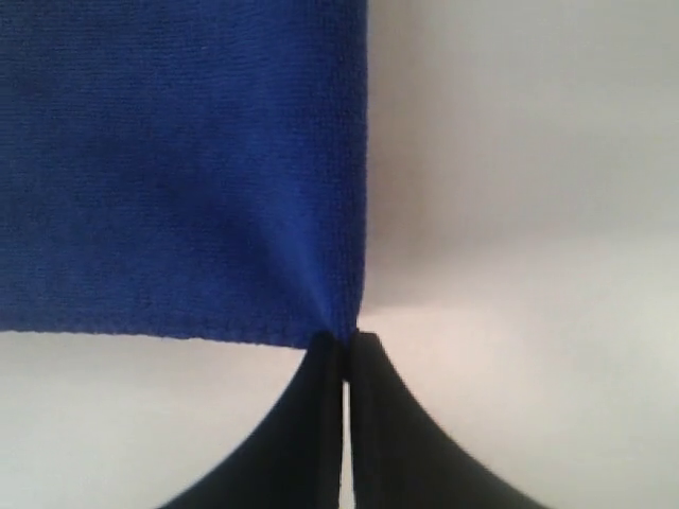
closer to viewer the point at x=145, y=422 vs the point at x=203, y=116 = point at x=203, y=116
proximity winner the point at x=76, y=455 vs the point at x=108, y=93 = point at x=108, y=93
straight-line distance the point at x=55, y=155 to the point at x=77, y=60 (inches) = 1.0
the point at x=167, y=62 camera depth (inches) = 5.3
